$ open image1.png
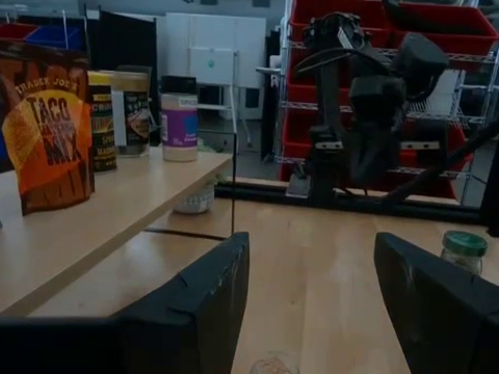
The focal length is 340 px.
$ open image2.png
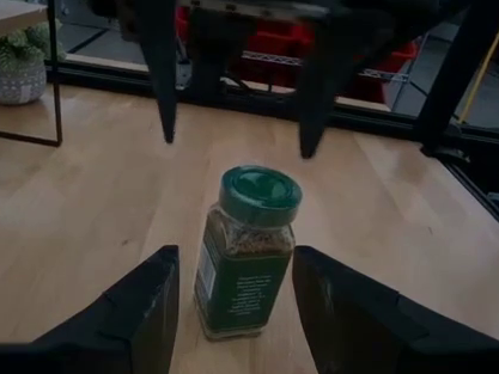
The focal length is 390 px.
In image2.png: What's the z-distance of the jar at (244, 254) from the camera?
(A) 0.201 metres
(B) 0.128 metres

A

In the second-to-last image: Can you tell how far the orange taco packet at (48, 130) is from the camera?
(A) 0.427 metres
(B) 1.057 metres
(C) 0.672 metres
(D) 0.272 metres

D

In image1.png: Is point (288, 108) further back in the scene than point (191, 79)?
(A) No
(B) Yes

B

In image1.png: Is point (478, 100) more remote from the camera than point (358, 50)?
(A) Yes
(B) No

A

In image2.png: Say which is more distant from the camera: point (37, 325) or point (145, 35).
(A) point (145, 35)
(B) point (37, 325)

B

